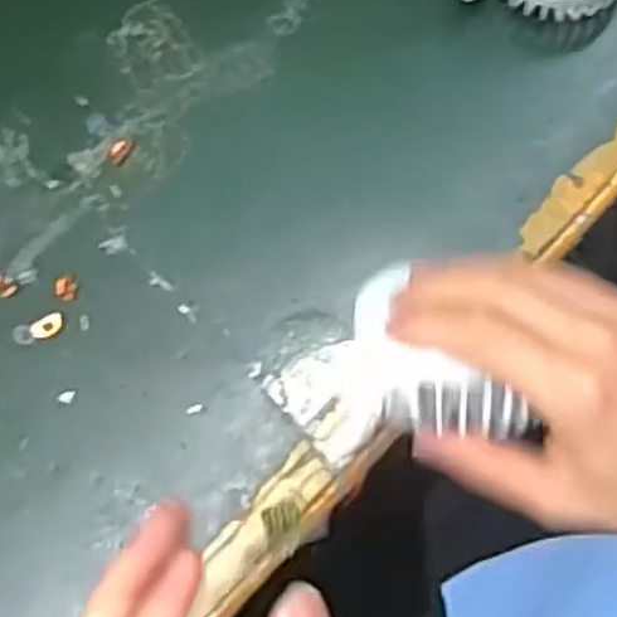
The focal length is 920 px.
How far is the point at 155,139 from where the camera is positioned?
489 mm

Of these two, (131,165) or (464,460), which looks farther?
(131,165)

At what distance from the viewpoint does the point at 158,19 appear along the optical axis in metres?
0.50

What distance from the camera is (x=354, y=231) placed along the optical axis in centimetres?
47.0

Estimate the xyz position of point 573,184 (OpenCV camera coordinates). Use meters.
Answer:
(0.136, -0.063, 0.456)

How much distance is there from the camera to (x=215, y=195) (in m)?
0.48

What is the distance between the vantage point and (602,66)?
46.4 cm

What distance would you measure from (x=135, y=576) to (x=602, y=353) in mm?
166

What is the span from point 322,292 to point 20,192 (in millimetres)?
166

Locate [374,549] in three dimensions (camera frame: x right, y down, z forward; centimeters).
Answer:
(4.7, 15.9, 65.1)

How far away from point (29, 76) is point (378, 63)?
188 millimetres

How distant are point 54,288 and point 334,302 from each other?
13.9cm

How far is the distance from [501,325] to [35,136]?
290mm

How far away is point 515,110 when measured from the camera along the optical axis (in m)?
0.47

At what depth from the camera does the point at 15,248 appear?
0.49 m

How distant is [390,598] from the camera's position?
2.103ft

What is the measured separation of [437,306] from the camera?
340 mm

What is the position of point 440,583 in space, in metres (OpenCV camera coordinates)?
(0.081, 0.162, 0.578)

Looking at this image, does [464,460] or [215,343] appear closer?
[464,460]

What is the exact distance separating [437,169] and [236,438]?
0.543 feet
